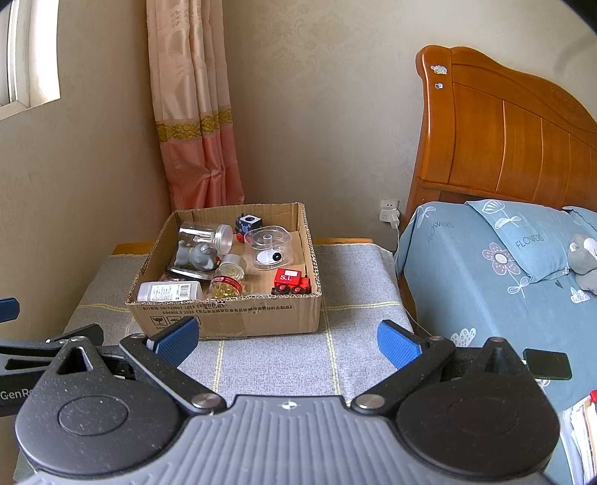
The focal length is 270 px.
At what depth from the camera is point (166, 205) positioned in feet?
2.862

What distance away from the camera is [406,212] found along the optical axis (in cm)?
103.3

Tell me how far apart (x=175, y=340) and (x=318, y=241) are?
450mm

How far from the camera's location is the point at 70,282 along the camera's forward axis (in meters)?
0.428

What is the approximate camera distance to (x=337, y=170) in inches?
42.32

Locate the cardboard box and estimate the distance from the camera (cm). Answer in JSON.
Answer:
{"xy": [231, 317], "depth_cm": 32.6}

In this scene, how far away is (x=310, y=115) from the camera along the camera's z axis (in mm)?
947

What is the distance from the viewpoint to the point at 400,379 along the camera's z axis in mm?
64

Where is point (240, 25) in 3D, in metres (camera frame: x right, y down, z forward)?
(-0.172, -0.834, 0.738)

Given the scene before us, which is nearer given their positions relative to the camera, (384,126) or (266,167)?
(384,126)

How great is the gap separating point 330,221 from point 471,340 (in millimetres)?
803

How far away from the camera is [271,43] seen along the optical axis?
78.5 cm

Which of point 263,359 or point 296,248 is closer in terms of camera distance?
point 263,359

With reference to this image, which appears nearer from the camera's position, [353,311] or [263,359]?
[263,359]

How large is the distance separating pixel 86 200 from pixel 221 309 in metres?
0.427

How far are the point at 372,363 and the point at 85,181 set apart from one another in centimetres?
62.9

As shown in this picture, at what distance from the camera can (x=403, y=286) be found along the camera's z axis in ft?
3.316

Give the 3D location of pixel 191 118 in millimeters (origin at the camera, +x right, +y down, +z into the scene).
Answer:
(-259, -368, 650)
